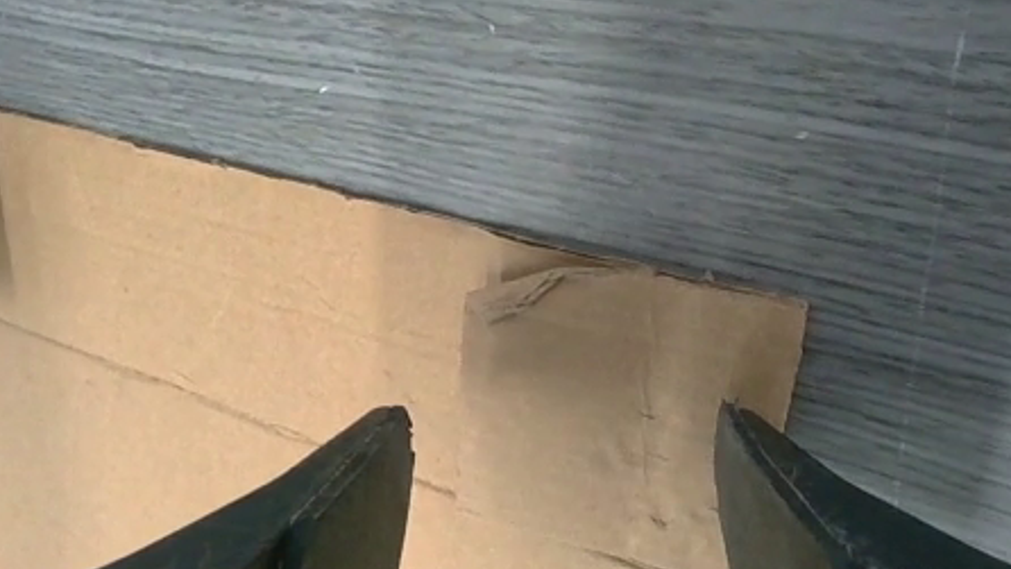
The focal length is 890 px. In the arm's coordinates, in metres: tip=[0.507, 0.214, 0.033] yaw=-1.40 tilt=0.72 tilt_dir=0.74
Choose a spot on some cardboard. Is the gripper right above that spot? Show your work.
Cardboard: pixel (150, 325)
Going straight down, the gripper lands at: (592, 390)
Gap right in the picture ~ -0.118 m
Gap up in the picture ~ -0.003 m
Picture right, in the arm's axes = (cos(yaw), sin(yaw)) = (cos(-1.40), sin(-1.40)) = (0.170, -0.985)
Picture up, in the arm's axes = (-sin(yaw), cos(yaw)) = (0.985, 0.170)
Move = gap right * picture right + gap up * picture up = -0.118 * (0.170, -0.985) + (-0.003) * (0.985, 0.170) = (-0.023, 0.116) m
Goal = tip + move = (0.507, 0.214) + (-0.023, 0.116) = (0.484, 0.330) m
Distance to move = sqrt((-0.023)**2 + 0.116**2) = 0.118 m
Lined up (within 0.02 m)? 0.118 >= 0.02, so no
